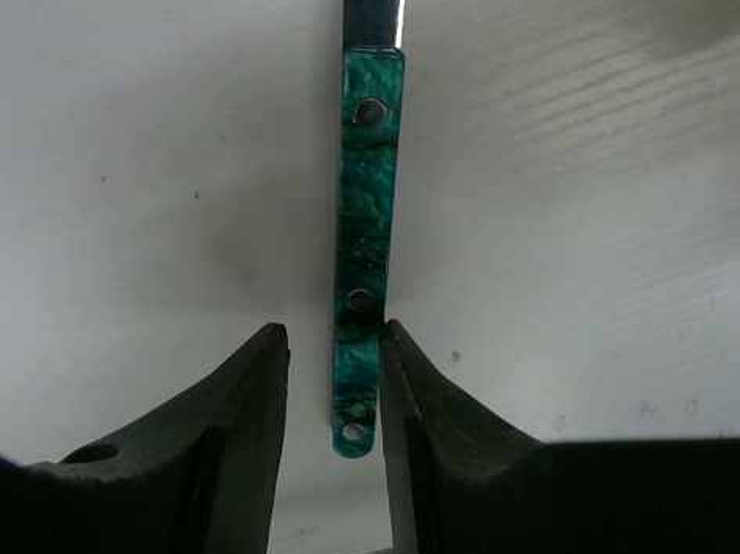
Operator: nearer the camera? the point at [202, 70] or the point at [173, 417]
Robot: the point at [173, 417]
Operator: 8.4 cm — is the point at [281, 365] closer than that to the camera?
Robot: no
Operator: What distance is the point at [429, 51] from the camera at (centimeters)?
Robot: 12.6 cm
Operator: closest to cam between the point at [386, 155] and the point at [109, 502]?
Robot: the point at [109, 502]
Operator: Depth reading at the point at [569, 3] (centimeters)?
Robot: 12.2 cm
